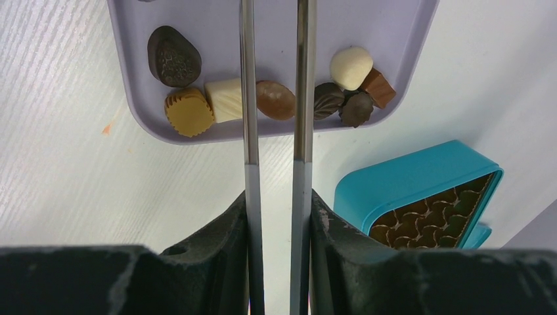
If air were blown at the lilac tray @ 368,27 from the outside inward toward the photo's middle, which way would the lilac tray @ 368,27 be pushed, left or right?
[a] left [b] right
[a]
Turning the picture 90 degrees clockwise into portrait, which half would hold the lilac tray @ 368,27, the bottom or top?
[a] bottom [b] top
[a]
